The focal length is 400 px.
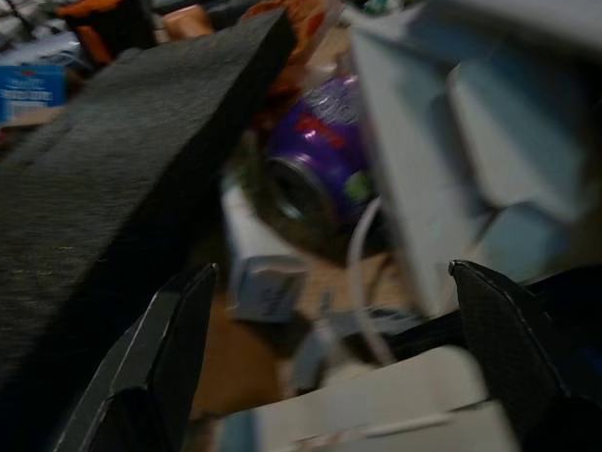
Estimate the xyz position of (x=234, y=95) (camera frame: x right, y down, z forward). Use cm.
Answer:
(-2.9, -5.7, 17.4)

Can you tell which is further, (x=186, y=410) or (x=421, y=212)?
(x=421, y=212)

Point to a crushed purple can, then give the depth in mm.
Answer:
(319,158), 180 mm

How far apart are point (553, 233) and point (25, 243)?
174 mm

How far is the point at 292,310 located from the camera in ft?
0.54

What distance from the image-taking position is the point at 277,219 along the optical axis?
0.20 m

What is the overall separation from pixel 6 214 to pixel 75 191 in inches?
1.40

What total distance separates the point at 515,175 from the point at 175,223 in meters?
0.11

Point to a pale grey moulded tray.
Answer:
(461, 134)

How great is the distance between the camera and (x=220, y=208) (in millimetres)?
171

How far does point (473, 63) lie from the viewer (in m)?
0.12

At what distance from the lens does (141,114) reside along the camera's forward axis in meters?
0.19

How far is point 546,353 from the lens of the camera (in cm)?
7.2

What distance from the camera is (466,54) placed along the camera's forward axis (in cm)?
11.8

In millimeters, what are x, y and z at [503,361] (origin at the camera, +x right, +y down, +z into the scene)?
(43, 29, 85)

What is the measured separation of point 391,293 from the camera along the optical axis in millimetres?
161

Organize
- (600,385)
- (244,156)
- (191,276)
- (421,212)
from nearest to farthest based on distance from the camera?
1. (600,385)
2. (191,276)
3. (421,212)
4. (244,156)

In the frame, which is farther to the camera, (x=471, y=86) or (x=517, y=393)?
(x=471, y=86)

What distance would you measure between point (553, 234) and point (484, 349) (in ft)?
0.15
